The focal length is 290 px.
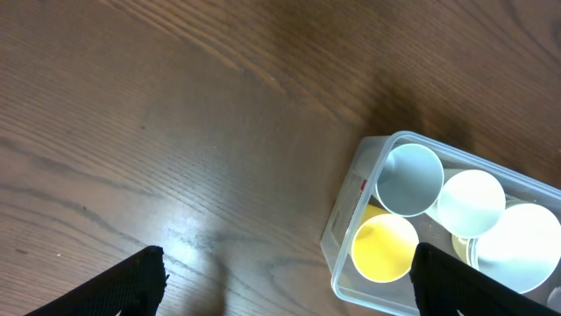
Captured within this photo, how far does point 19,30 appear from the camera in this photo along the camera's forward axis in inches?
12.22

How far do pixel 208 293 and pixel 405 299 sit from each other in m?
0.279

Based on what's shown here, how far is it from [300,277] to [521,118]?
38.4 cm

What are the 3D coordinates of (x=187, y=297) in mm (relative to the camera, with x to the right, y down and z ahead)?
(-128, 184, 376)

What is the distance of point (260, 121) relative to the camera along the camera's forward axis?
1.170 ft

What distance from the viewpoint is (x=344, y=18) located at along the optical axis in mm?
352

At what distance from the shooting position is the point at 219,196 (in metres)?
0.363

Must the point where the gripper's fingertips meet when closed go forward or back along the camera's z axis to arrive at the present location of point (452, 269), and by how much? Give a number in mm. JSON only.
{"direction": "back", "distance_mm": 21}

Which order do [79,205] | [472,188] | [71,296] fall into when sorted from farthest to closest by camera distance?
[79,205] > [472,188] > [71,296]

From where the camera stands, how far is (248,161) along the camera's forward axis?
1.186ft

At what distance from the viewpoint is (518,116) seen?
399 mm

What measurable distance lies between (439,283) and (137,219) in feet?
1.177

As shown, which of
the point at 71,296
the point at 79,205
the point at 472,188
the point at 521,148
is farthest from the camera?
the point at 521,148

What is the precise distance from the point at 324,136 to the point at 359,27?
143 mm

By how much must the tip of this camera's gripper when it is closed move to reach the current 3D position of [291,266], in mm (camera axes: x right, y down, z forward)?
(12, 114, 293)

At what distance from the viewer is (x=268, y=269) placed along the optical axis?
38.5 centimetres

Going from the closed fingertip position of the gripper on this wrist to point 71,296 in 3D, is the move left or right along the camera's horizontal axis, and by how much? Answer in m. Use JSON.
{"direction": "left", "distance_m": 0.045}

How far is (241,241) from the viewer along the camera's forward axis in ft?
1.229

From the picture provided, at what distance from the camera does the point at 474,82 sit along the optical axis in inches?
15.13

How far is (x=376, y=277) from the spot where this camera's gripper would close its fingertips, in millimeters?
252

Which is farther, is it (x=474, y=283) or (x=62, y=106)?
(x=62, y=106)

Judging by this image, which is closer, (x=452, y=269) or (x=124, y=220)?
(x=452, y=269)

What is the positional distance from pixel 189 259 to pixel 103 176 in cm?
14.7

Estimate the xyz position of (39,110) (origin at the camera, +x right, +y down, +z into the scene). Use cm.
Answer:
(-28.0, -5.5, 32.3)

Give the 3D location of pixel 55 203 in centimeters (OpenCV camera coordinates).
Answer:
(-27.4, 5.4, 33.9)

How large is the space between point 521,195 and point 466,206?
10.5 centimetres
